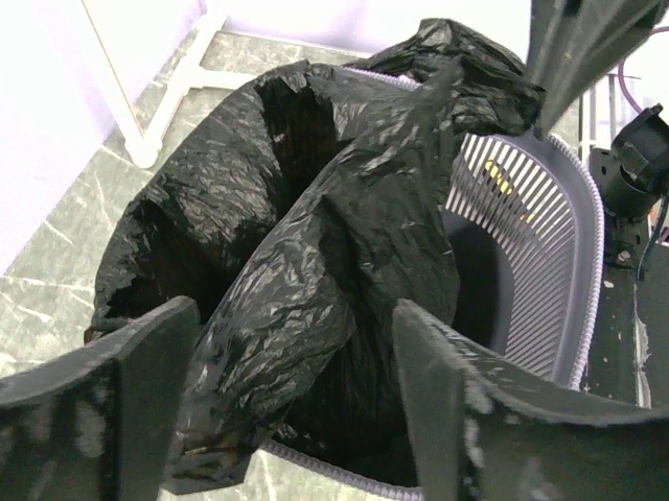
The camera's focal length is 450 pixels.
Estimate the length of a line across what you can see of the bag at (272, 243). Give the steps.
Physical size ≈ 18.7 cm
Edges: (135, 198), (456, 304)
Size in the image = √((456 − 135)² + (304 − 198)²) = 338 px
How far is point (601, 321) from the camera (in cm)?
52.7
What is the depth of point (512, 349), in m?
0.304
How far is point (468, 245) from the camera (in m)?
0.361
